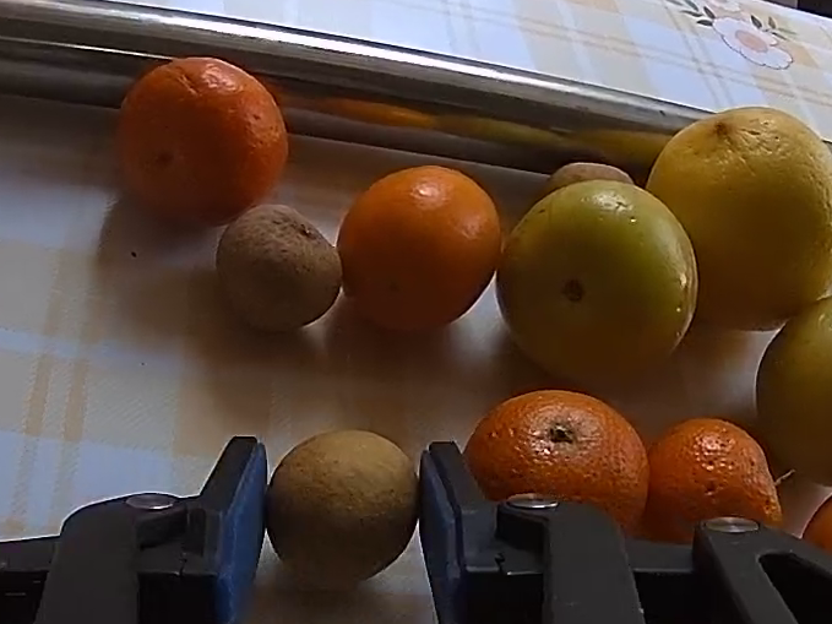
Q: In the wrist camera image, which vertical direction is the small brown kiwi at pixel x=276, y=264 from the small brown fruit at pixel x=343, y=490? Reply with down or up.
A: Up
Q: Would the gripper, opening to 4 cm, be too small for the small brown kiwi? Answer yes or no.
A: No
